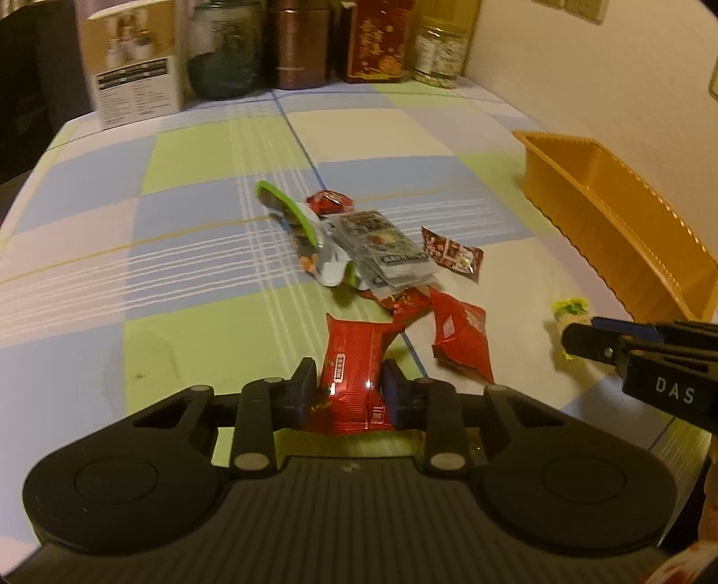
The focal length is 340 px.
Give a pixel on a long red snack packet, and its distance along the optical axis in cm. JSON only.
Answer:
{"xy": [355, 360], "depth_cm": 14.4}

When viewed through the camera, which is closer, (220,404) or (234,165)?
(220,404)

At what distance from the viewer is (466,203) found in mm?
305

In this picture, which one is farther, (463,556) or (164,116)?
(164,116)

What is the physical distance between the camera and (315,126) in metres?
0.385

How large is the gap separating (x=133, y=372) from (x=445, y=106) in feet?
1.804

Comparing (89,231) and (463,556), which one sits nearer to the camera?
(463,556)

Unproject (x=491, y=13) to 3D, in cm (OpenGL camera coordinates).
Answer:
(30.6, 58.2, -49.3)

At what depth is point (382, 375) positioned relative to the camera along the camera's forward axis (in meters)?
0.139

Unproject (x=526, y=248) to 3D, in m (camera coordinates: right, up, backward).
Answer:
(0.159, 0.032, -0.271)

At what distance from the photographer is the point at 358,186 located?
12.01 inches

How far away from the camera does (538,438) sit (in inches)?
2.45

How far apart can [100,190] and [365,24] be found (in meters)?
0.458

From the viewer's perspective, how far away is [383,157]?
34.5 cm

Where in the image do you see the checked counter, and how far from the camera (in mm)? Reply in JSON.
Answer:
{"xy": [189, 288], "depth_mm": 211}

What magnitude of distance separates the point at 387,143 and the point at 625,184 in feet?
1.088

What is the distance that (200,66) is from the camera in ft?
1.261

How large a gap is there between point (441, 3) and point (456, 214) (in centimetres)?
56.0

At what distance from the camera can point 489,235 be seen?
0.909ft
